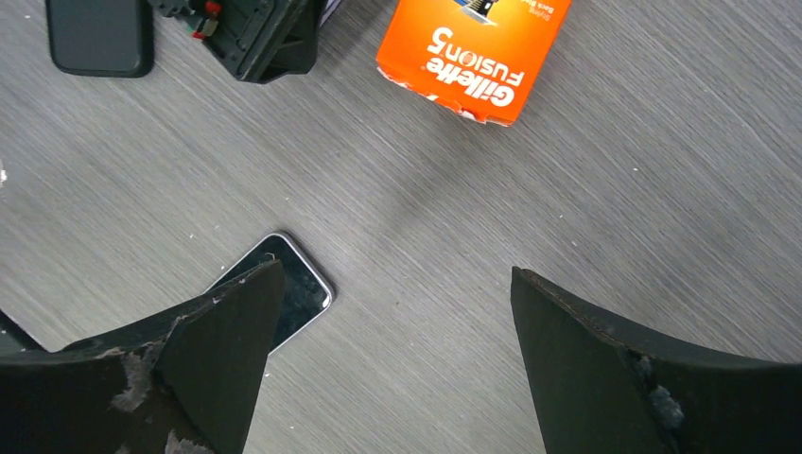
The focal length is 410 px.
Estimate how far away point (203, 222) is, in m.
0.319
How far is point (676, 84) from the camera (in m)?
0.268
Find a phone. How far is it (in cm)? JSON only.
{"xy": [98, 28], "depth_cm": 29.3}
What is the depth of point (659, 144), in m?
0.274
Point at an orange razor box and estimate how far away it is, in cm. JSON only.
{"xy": [463, 49], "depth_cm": 25.9}
